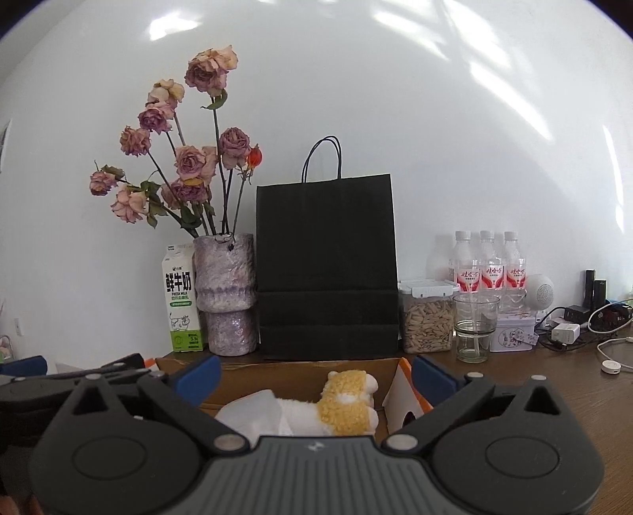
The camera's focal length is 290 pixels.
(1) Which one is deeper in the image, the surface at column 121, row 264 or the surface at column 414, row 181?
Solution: the surface at column 121, row 264
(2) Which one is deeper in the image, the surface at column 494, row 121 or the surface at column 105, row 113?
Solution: the surface at column 105, row 113
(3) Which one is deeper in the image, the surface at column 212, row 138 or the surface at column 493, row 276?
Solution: the surface at column 212, row 138
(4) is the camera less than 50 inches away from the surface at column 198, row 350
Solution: yes
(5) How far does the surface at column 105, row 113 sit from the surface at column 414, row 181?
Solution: 38.6 inches
